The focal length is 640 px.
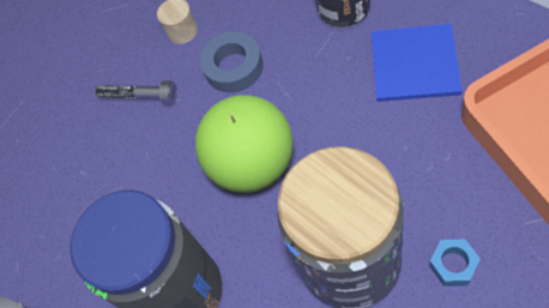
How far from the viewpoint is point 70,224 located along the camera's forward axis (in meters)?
0.57

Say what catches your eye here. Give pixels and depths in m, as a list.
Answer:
- tile (415, 62): 0.583 m

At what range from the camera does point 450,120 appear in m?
0.56

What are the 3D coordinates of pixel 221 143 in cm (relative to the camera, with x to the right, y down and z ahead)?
(-4.2, -0.9, 50.3)

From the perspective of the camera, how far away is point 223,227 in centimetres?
55.0

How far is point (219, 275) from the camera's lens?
1.702ft

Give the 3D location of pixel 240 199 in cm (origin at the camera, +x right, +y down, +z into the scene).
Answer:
(-3.0, 4.0, 55.9)

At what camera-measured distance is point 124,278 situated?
1.297 ft

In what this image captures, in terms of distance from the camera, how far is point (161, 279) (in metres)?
0.41

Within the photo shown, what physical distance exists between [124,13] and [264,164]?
28.0 cm

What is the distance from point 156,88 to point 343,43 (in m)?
0.18

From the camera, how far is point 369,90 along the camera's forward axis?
23.07 inches

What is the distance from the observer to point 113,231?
16.17 inches
